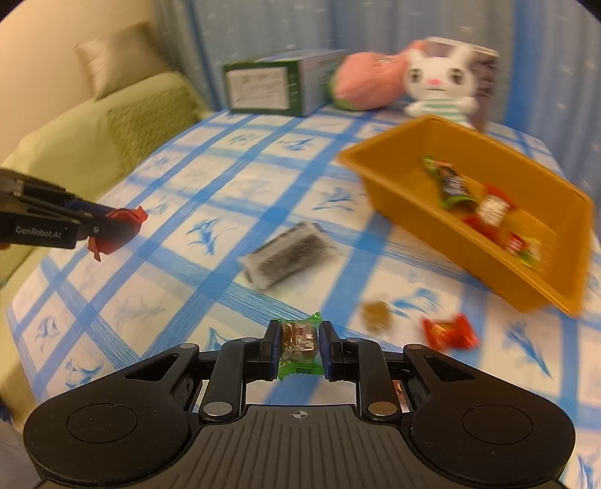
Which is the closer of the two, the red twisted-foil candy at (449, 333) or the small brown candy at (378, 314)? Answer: The red twisted-foil candy
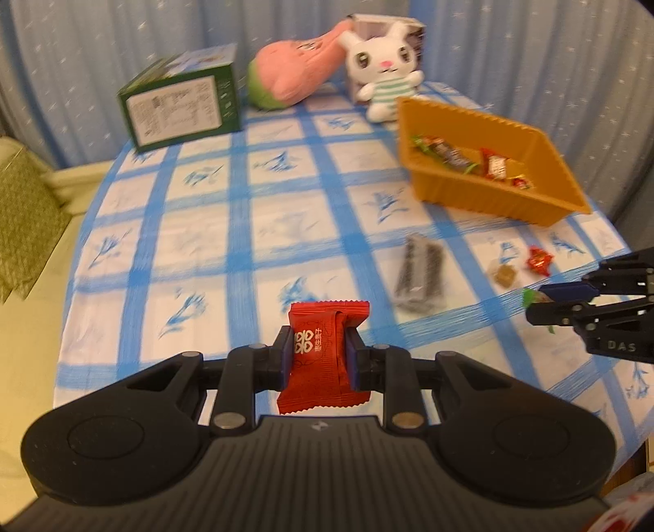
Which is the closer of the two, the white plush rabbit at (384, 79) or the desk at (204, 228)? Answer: The desk
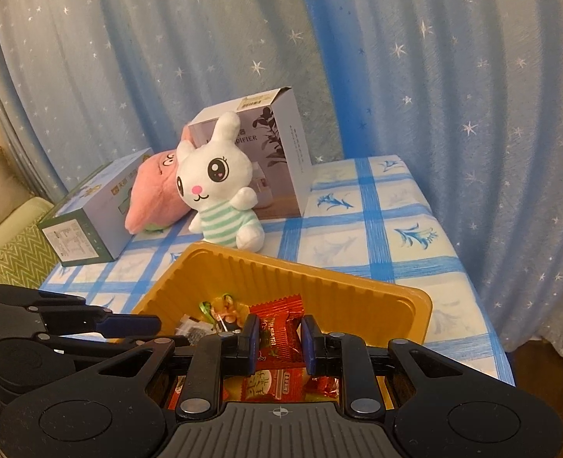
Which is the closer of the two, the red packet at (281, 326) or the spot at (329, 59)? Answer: The red packet at (281, 326)
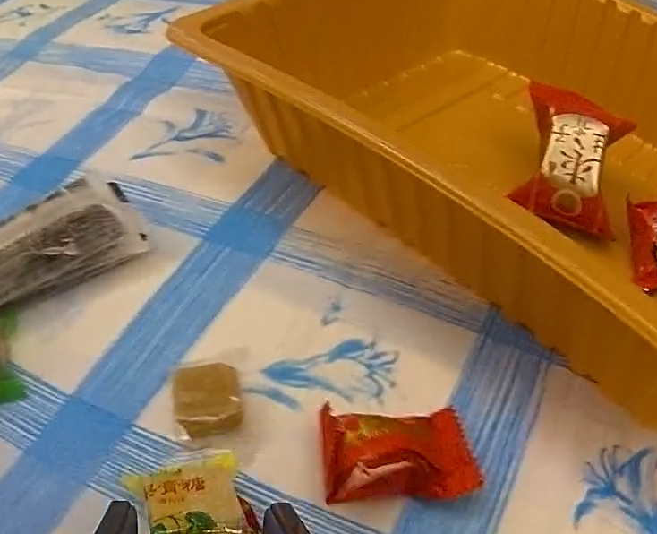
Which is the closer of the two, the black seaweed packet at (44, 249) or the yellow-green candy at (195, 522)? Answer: The yellow-green candy
